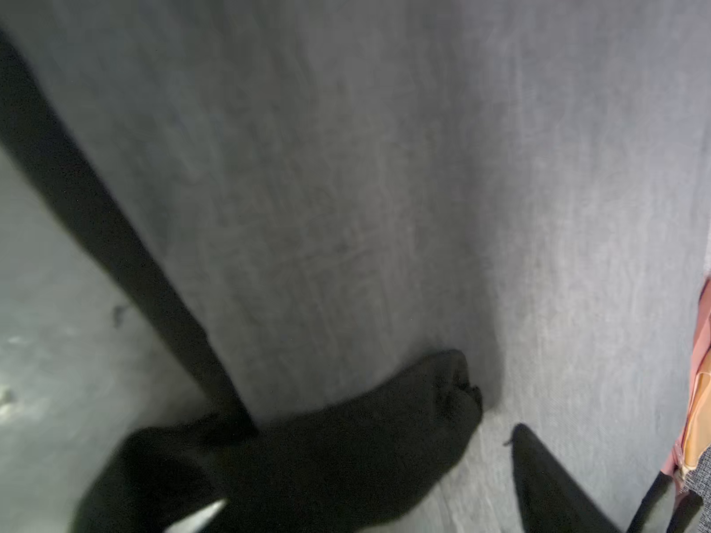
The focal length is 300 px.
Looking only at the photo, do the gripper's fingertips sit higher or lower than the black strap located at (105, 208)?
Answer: Lower
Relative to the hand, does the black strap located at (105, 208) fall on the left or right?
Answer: Left
